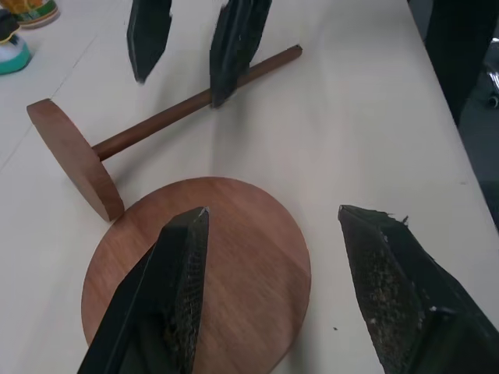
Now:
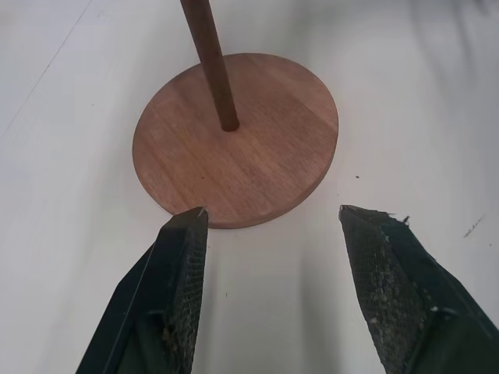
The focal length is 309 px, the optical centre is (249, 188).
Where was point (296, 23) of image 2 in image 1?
[260, 137]
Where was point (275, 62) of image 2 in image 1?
[240, 187]
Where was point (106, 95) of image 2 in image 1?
[56, 219]
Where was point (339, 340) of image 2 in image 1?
out of view
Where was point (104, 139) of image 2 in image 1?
[50, 276]
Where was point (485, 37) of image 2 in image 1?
[443, 157]
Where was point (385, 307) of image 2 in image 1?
on the gripper
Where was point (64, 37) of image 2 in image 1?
[15, 143]
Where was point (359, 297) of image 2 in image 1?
on the gripper
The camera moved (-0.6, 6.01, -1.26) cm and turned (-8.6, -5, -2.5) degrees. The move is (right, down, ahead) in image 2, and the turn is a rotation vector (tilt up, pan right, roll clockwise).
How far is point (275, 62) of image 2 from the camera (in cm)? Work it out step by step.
Same point in image 1: (240, 187)
Lens distortion: small
Without the rotation = (240, 187) rotated by (8.6, 5, 2.5) degrees = (268, 140)
Disparity in y = 140 - 62 = 78 px
Pixels from centre = 140 - 188 = -48 px
Depth = (focal length * move down - pixels from centre * move ahead) / disparity = (309 * 6.01 - (-48) * (-1.26)) / 78 = (1857.09 - 60.48) / 78 = 1796.61 / 78 = 23.0 cm
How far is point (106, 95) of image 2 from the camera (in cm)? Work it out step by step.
Same point in image 1: (56, 219)
Lens distortion: small
Without the rotation = (56, 219) rotated by (8.6, 5, 2.5) degrees = (92, 165)
Disparity in y = 165 - 95 = 70 px
Pixels from centre = 165 - 188 = -23 px
Depth = (focal length * move down - pixels from centre * move ahead) / disparity = (309 * 6.01 - (-23) * (-1.26)) / 70 = (1857.09 - 28.98) / 70 = 1828.11 / 70 = 26.1 cm
